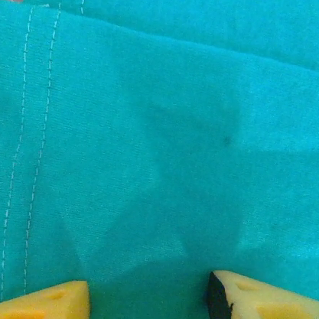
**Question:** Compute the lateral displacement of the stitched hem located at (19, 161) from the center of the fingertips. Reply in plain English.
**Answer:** For the stitched hem located at (19, 161): 3.9 centimeters left.

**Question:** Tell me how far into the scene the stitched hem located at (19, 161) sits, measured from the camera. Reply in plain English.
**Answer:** 9.0 centimeters.

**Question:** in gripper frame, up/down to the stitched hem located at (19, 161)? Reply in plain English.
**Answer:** 3.7 centimeters up relative to the gripper axis.

